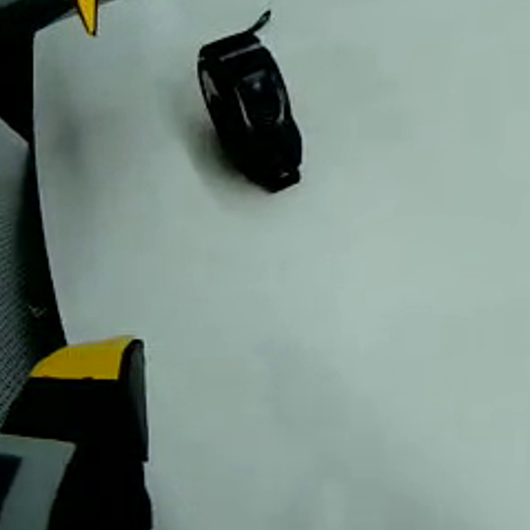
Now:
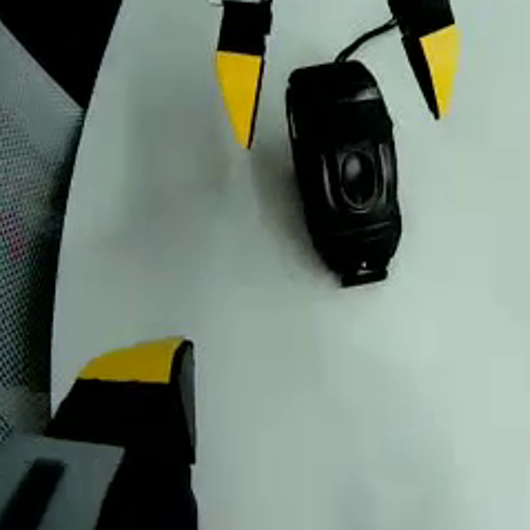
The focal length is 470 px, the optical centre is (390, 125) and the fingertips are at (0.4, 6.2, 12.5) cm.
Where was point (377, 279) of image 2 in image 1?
[294, 182]
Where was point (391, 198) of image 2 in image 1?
[288, 115]
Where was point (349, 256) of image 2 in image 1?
[268, 165]
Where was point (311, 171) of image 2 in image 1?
[227, 111]
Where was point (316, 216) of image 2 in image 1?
[236, 148]
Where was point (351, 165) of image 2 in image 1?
[255, 85]
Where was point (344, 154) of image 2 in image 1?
[249, 78]
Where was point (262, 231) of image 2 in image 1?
[197, 181]
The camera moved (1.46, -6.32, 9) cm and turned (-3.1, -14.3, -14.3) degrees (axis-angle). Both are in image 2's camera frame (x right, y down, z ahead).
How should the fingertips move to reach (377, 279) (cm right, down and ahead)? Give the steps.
Match in image 1: (294, 182)
Lens distortion: small
With the camera's turn undone = (294, 182) rotated by (3.1, 14.3, 14.3) degrees = (404, 145)
Parallax in y = 145 - 279 = -134 px
Pixels from centre = 145 - 125 = 20 px
Depth = (focal length * move down - pixels from centre * move ahead) / parallax = (470 * (-6.32) - 20 * 9) / (-134) = (-2970.4 - 180) / (-134) = -3150.4 / (-134) = 23.5 cm
Right of the camera ~ -0.7 cm
Down from the camera ~ 8.0 cm
Offset = (right, down, depth) - fingertips = (-0.7, 8.0, 23.5) - (0.4, 6.2, 12.5) = (-1.1, 1.8, 11.0) cm
Between the fingers? no
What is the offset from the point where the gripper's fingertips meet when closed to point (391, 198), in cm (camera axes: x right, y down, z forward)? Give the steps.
Match in image 1: (288, 115)
Lens distortion: small
With the camera's turn undone = (288, 115) rotated by (3.1, 14.3, 14.3) degrees = (414, 80)
Parallax in y = 80 - 198 = -118 px
Pixels from centre = 80 - 125 = -45 px
Depth = (focal length * move down - pixels from centre * move ahead) / parallax = (470 * (-6.32) - (-45) * 9) / (-118) = (-2970.4 - (-405)) / (-118) = -2565.4 / (-118) = 21.7 cm
Right of the camera = (x - centre x) * depth / focal length = (391 - 390) * 21.7 / 470 = 0.0 cm
Down from the camera = (y - centre y) * depth / focal length = (198 - 125) * 21.7 / 470 = 3.4 cm
Offset = (right, down, depth) - fingertips = (0.0, 3.4, 21.7) - (0.4, 6.2, 12.5) = (-0.4, -2.8, 9.2) cm
Between the fingers? no
